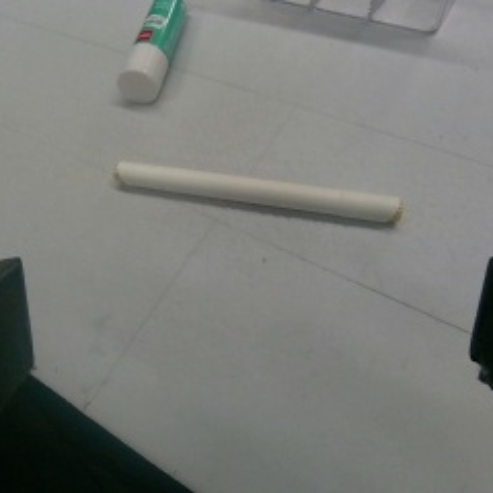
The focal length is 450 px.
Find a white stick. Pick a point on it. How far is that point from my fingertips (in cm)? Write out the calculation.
Where the fingertips would meet: at (244, 272), depth ≈ 11.2 cm
White stick: at (350, 204), depth ≈ 21.4 cm
Ahead = object depth - fingertip depth = 21.4 - 11.2 = 10.2 cm
Right of the fingertips ≈ 5.9 cm
Down from the fingertips ≈ -2.6 cm
Distance = sqrt(ahead^2 + right^2 + down^2) = sqrt(10.2^2 + 5.9^2 + (-2.6)^2) = 12.1 cm
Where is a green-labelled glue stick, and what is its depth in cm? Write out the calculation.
Location: (140, 77)
Opposite edges: (135, 43), (172, 57)
Size in pixels = sqrt((172 - 135)^2 + (57 - 43)^2) = 40 px
Actual size ≈ 2.4 cm
Distance from the camera = focal length * actual size / size in pixels = 450 * 2.4 / 40 = 27.0 cm
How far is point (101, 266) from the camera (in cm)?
22.6
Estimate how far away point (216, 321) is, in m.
0.203
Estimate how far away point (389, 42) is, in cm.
28.6
